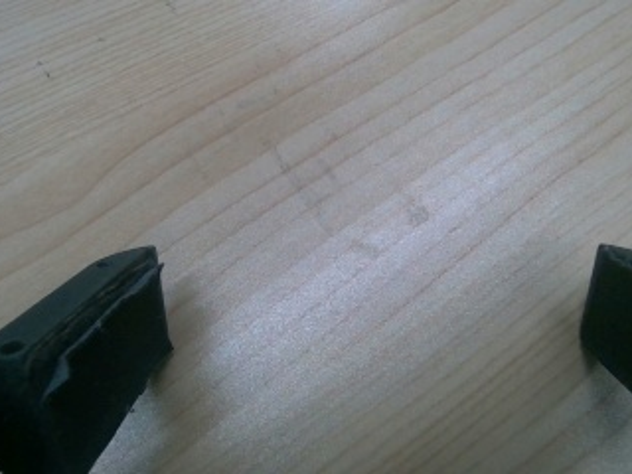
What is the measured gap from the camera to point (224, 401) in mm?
95

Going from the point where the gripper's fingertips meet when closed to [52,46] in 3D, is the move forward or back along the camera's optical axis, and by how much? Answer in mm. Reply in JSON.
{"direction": "forward", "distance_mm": 21}

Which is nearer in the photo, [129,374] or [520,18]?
[129,374]

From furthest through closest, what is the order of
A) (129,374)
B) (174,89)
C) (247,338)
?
(174,89) > (247,338) > (129,374)

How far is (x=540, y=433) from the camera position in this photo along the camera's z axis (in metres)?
0.090

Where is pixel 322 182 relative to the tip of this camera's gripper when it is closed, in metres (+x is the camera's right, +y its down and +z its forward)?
(-0.011, -0.022, 0.000)

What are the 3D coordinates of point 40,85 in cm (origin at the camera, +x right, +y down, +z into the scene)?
(-8.1, -4.5, 12.8)

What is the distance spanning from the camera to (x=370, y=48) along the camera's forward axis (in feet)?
0.425

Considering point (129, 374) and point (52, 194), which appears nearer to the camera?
point (129, 374)

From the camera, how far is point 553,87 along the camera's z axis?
12.2cm

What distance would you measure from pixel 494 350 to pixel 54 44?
15.4 centimetres

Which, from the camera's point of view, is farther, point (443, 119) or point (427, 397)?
point (443, 119)

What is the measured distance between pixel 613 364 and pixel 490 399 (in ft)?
0.088

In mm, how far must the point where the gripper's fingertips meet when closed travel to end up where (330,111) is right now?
45

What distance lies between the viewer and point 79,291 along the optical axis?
0.070 m

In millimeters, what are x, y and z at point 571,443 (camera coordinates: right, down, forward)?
(55, 44, 89)

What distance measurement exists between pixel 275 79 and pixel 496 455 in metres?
0.111

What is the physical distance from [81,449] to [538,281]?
99 mm

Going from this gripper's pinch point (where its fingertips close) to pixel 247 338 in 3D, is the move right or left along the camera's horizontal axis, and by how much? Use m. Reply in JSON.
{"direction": "left", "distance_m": 0.029}

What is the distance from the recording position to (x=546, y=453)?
89mm

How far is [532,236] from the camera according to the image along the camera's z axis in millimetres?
106

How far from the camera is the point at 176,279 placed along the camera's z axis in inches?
4.14

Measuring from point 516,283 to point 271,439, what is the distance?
0.067m

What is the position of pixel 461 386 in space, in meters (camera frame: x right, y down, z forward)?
(0.032, 0.033, 0.094)

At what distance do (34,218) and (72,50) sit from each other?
56 mm

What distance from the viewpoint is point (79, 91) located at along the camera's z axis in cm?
12.7

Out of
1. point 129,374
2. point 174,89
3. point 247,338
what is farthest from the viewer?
point 174,89
